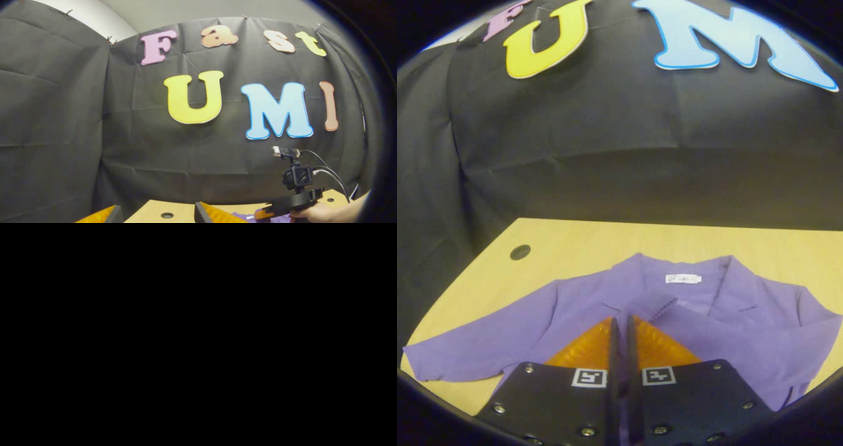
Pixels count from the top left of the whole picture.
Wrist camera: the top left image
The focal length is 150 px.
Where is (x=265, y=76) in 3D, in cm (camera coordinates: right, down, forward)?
(41.4, -25.1, 82.1)

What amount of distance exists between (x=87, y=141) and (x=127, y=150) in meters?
0.29

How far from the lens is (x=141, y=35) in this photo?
1.21 m

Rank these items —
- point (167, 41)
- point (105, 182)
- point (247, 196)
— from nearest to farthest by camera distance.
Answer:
point (247, 196)
point (105, 182)
point (167, 41)

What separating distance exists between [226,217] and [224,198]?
2.296 feet

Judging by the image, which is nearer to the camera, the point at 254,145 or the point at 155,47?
the point at 254,145

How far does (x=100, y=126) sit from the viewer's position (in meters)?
0.92

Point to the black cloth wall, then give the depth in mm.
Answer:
(44, 120), 477 mm

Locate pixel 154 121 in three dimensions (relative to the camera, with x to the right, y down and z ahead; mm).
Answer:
(-262, 66, 861)

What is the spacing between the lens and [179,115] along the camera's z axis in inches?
33.14

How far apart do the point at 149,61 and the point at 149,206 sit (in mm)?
1095

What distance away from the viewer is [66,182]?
1.647 feet

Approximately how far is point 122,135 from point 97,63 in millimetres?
753

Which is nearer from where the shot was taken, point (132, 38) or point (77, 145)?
point (77, 145)

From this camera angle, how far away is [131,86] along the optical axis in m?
0.99

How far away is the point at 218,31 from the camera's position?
104.8cm

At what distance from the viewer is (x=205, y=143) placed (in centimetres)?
76.1

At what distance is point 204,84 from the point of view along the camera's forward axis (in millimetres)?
889
